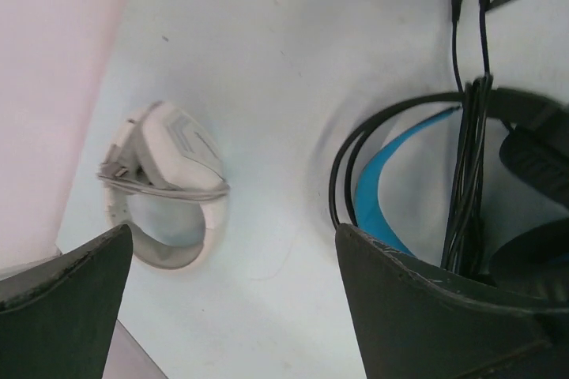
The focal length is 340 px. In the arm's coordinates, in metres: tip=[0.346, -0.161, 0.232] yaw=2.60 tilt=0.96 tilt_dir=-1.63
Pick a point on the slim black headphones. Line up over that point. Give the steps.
Slim black headphones: at (529, 270)
Where the gripper would land: (359, 194)
Gap right in the image ≈ 0.121 m
Gap up in the image ≈ -0.038 m
Image right, in the arm's axes = (cos(yaw), sin(yaw)) = (cos(2.60), sin(2.60)) = (-0.857, 0.516)
Image up, in the arm's axes = (-sin(yaw), cos(yaw)) = (-0.516, -0.857)
Move = gap right × image right + gap up × image up = 0.121 × (-0.857, 0.516) + (-0.038) × (-0.516, -0.857) = (-0.084, 0.095) m
Target = tip + move = (0.346, -0.161) + (-0.084, 0.095) = (0.262, -0.066) m
Length of the move = √((-0.084)² + 0.095²) = 0.127 m
Already lined up (within 0.02 m)? 0.127 ≥ 0.02, so no
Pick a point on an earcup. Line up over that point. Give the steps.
Earcup: at (544, 245)
Where the gripper would land: (359, 194)
Gap right in the image ≈ 0.128 m
Gap up in the image ≈ -0.022 m
Image right, in the arm's axes = (cos(yaw), sin(yaw)) = (cos(2.60), sin(2.60)) = (-0.857, 0.516)
Image up, in the arm's axes = (-sin(yaw), cos(yaw)) = (-0.516, -0.857)
Move = gap right × image right + gap up × image up = 0.128 × (-0.857, 0.516) + (-0.022) × (-0.516, -0.857) = (-0.098, 0.085) m
Target = tip + move = (0.346, -0.161) + (-0.098, 0.085) = (0.248, -0.076) m
Length of the move = √((-0.098)² + 0.085²) = 0.130 m
Already lined up (within 0.02 m)? 0.130 ≥ 0.02, so no
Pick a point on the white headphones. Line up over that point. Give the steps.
White headphones: at (162, 162)
Where the gripper would land: (359, 194)
Gap right in the image ≈ -0.176 m
Gap up in the image ≈ 0.033 m
Image right, in the arm's axes = (cos(yaw), sin(yaw)) = (cos(2.60), sin(2.60)) = (-0.857, 0.516)
Image up, in the arm's axes = (-sin(yaw), cos(yaw)) = (-0.516, -0.857)
Move = gap right × image right + gap up × image up = -0.176 × (-0.857, 0.516) + 0.033 × (-0.516, -0.857) = (0.134, -0.119) m
Target = tip + move = (0.346, -0.161) + (0.134, -0.119) = (0.480, -0.280) m
Length of the move = √(0.134² + (-0.119)²) = 0.179 m
Already lined up (within 0.02 m)? 0.179 ≥ 0.02, so no
